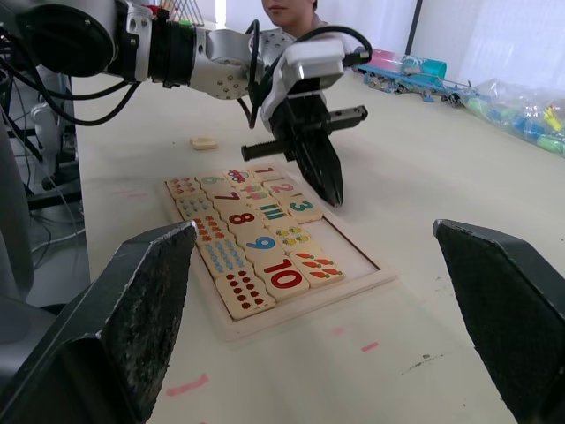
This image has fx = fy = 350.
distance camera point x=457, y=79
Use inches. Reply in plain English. The distance from the camera to point x=457, y=79 is 33.8 in.
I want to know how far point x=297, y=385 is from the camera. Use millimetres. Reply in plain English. From the viewpoint of this photo, point x=297, y=385 is 173 mm away.
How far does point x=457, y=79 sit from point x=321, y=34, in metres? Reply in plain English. The 3D distance between point x=321, y=34 and point x=457, y=79 comes to 0.731 m.
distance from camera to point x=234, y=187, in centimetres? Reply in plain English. The z-distance from the camera to point x=234, y=187 is 33.2 cm.
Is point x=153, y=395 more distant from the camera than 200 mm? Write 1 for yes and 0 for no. 0
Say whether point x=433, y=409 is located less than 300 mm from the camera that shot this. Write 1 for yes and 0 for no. 1
